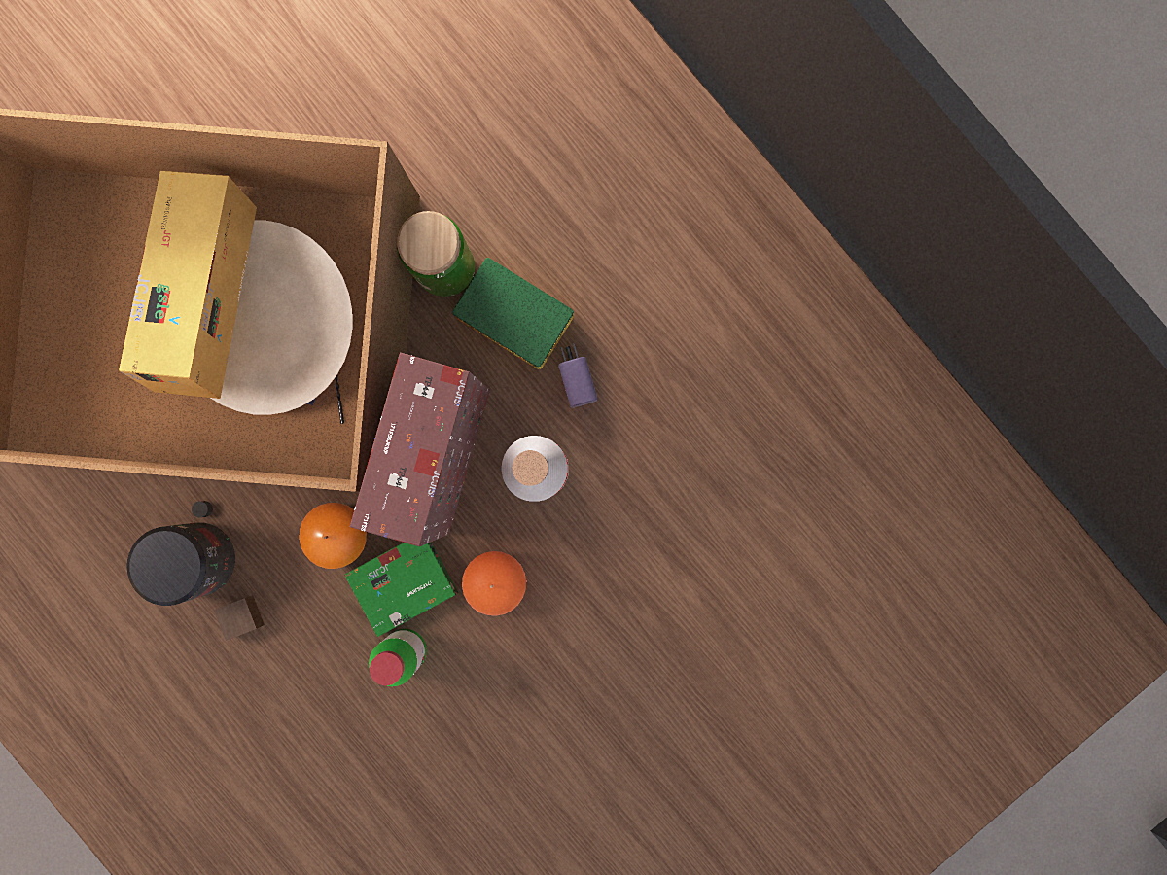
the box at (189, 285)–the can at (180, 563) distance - 0.26 m
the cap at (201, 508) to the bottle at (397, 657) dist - 0.27 m
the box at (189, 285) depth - 1.17 m
